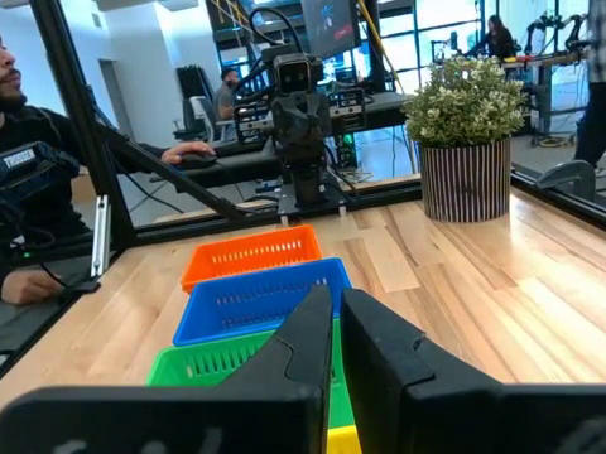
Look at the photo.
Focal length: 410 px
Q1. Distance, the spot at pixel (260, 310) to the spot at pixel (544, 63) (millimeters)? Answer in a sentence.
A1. My estimate is 4748 millimeters.

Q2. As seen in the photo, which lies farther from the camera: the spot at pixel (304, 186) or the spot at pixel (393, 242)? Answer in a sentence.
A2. The spot at pixel (304, 186) is the more distant one.

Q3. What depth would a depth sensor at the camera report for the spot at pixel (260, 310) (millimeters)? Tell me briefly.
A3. Roughly 415 millimeters.

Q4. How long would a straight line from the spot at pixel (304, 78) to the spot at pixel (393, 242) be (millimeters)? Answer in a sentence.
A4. I get 263 millimeters.

